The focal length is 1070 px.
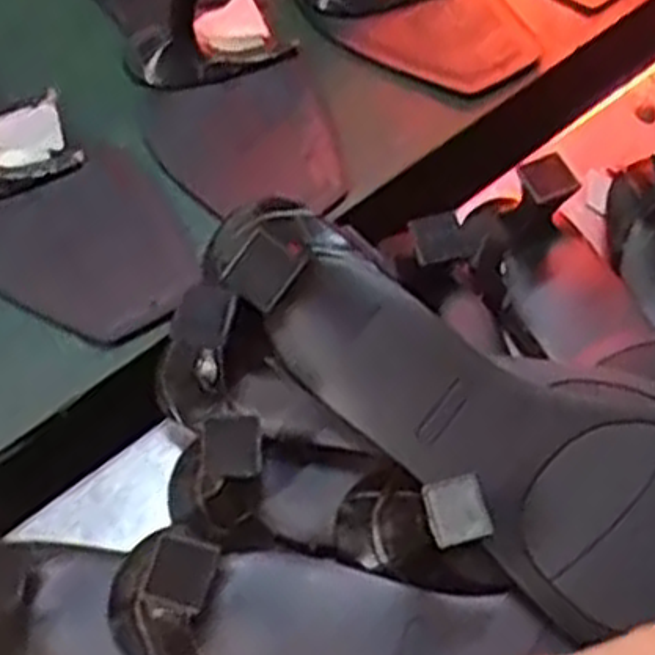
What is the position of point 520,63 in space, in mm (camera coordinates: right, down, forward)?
(99, -135, 535)

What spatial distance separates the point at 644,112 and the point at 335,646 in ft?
0.96

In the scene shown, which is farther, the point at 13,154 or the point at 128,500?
the point at 13,154

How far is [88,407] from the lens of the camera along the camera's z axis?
1.551 ft

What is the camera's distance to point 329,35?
535mm

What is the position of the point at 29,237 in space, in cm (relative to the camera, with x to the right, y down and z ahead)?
(-13.4, -4.0, 48.5)

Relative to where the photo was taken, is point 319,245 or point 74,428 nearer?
point 319,245

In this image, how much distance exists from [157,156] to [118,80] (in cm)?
5.2

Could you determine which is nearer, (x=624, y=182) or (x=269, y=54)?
(x=624, y=182)

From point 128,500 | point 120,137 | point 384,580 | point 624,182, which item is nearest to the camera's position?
point 384,580

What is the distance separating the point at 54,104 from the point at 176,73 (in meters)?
0.06

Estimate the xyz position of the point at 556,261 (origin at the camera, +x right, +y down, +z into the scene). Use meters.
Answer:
(0.096, -0.027, 0.442)

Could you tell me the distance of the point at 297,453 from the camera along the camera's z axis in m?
0.39

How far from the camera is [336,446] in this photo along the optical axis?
1.253ft

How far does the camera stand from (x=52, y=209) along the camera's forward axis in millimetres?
488

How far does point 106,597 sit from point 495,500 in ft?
0.45

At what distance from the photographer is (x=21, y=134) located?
1.624ft

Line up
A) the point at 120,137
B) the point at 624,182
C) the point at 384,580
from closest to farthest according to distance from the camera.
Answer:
the point at 384,580 < the point at 624,182 < the point at 120,137

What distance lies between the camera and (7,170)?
0.49m

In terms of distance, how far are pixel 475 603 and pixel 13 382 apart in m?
0.21

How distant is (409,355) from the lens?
37.4 centimetres

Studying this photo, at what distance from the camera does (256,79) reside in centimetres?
52.4

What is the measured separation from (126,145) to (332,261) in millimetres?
174
